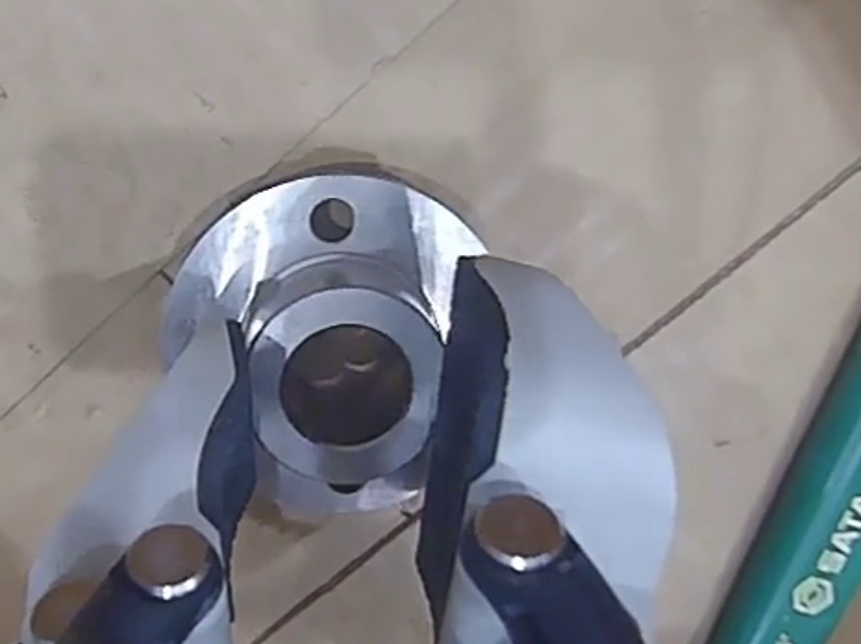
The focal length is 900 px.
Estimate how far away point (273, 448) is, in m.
0.14
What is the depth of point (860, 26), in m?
0.14
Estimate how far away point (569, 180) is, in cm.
14.0
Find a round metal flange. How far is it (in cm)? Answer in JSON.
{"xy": [332, 269], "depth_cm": 13.4}
